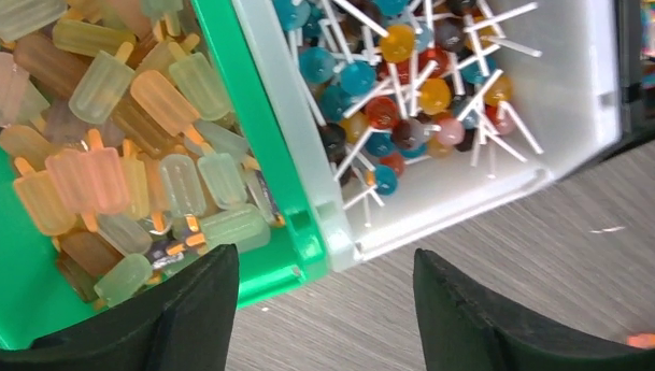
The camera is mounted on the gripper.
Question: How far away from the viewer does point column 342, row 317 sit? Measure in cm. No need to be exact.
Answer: 27 cm

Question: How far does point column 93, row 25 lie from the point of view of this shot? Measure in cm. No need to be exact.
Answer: 17 cm

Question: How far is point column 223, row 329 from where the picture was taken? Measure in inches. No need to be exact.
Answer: 5 in

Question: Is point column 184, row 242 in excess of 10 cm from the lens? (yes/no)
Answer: yes

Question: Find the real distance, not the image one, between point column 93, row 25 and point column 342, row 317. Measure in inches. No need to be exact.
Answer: 8 in

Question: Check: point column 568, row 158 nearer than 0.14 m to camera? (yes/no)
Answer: no

